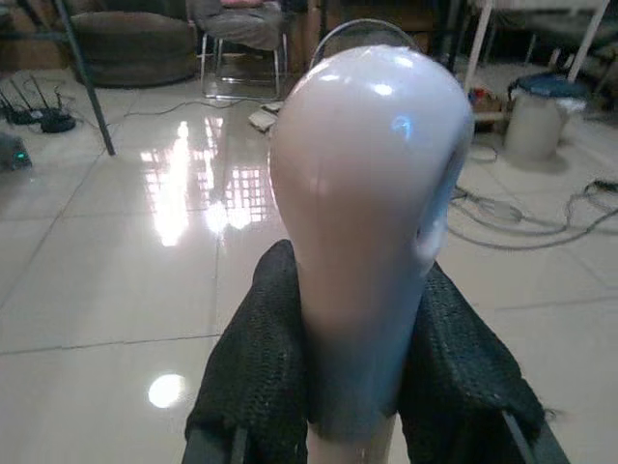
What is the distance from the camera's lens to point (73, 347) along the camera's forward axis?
839 millimetres

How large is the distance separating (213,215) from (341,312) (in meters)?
1.216

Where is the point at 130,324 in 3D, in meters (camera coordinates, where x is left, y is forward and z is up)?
(0.416, 0.889, -0.208)

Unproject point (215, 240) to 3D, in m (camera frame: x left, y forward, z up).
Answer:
(0.283, 1.134, -0.022)

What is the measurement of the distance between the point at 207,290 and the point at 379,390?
0.955 metres

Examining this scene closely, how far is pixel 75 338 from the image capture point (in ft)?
2.808

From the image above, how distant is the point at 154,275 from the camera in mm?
1015

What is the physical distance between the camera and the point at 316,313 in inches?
2.46

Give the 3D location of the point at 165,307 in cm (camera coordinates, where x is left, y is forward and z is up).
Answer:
(35.1, 92.9, -17.8)

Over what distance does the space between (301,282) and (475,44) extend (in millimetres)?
1750

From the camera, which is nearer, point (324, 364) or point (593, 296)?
point (324, 364)

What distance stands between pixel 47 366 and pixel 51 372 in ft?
0.061

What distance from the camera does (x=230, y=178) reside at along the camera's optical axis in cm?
141.5

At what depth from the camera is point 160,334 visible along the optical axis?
870 millimetres

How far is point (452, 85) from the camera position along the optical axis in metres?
0.077

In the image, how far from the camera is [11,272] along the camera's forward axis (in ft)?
3.301

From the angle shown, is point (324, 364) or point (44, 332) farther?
point (44, 332)

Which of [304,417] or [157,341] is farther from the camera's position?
[157,341]

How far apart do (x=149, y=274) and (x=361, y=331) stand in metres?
1.051

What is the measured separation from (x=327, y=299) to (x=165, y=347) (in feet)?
2.897

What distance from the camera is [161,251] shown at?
1.085 m
